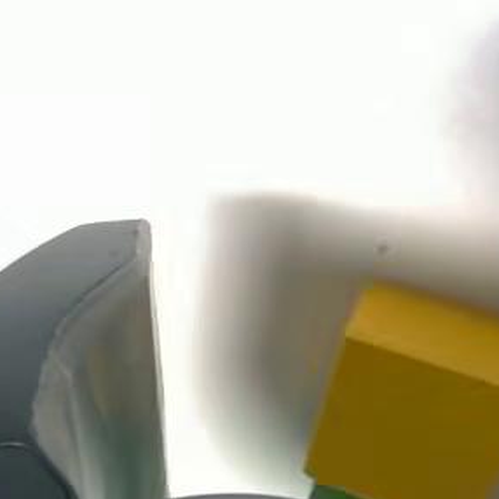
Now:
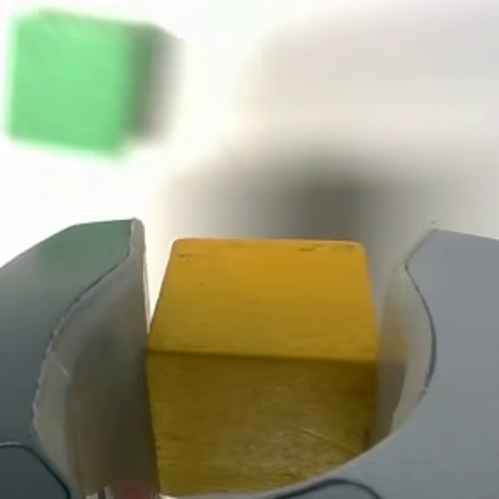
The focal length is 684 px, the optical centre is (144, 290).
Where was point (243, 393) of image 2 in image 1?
moved
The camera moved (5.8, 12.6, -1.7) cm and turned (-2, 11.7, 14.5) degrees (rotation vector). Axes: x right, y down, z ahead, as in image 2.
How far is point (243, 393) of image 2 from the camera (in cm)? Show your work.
Same point in image 1: it moved, so can't triangulate
Estimated depth ≈ 11.3 cm
